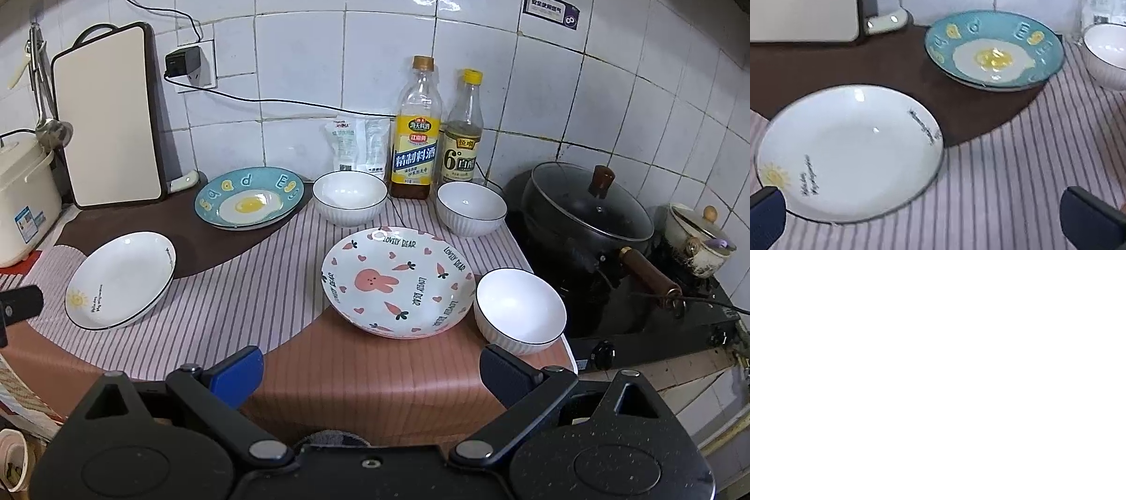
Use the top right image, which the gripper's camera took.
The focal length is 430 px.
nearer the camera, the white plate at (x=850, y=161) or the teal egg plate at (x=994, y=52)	the white plate
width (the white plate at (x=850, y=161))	203mm
